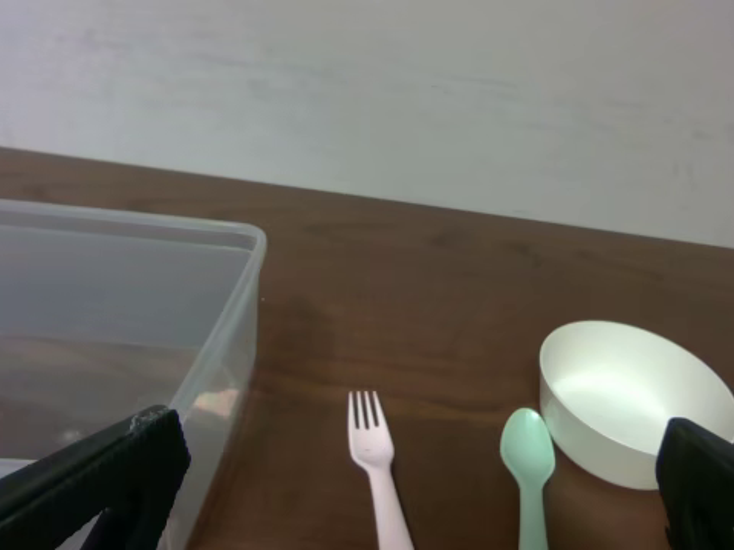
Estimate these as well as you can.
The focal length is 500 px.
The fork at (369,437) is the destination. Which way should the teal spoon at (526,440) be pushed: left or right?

Left.

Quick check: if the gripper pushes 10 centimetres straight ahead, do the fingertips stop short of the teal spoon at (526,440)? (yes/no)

Yes.

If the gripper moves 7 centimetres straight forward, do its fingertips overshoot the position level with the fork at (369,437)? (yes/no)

No.

